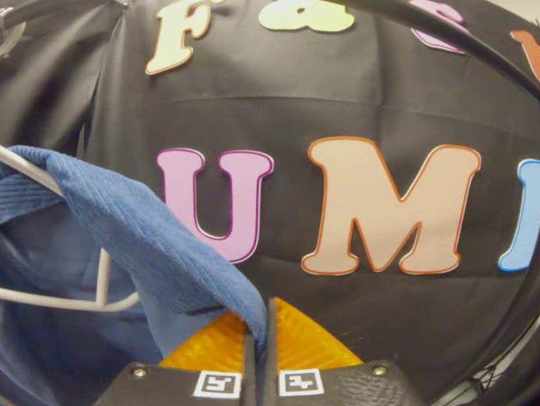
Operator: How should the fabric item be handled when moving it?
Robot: Grip the cloth firmly but gently, and move it slowly so it doesn't snag or stretch.
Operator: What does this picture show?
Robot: A gripper with orange fingers holds part of a blue garment beside a white hanger, in front of a black backdrop with colourful letters.
Operator: Point (426, 141) is how far from the camera? Round it. Write numbers in words.
Robot: forty-one centimetres
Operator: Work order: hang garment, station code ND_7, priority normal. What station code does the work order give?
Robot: ND_7
Operator: Tell me the distance from the viewpoint to the blue garment near (123, 219). Round it. Write numbers in words.
Robot: ten centimetres
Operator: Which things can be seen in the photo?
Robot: Garment, hanger, gripper, letters, black backdrop
